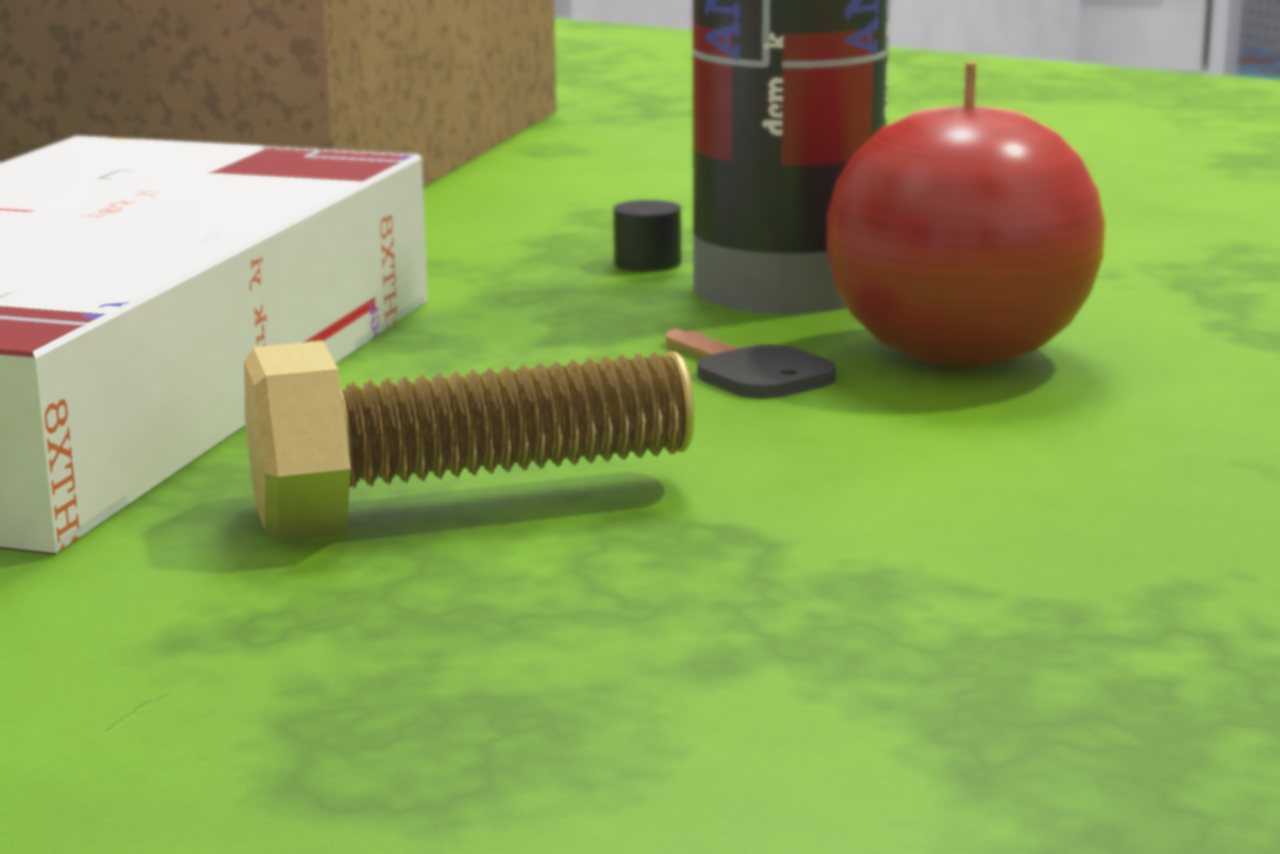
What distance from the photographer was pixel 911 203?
0.455 meters

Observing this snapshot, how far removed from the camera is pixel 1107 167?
0.681 metres

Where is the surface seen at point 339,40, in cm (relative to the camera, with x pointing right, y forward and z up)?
(-8.2, 59.3, 10.6)

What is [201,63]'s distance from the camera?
59.6 cm

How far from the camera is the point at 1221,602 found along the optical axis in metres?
0.357

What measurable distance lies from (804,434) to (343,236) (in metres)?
0.119

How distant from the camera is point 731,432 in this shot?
0.442 meters

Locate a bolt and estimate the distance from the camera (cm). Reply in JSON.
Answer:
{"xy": [441, 425], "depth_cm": 39.1}

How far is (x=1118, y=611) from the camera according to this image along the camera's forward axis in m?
0.354

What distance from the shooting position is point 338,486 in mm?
380

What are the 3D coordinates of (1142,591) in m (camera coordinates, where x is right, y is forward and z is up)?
(0.084, 0.362, -0.027)

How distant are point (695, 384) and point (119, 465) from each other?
0.131 metres

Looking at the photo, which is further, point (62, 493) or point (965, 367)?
point (965, 367)

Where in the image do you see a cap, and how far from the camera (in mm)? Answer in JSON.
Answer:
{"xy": [647, 235], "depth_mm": 561}

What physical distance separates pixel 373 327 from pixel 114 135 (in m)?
0.148

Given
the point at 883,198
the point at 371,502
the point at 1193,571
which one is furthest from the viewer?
the point at 883,198

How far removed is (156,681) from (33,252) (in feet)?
0.448

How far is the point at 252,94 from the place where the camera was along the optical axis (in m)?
0.595

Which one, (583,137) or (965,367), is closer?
(965,367)
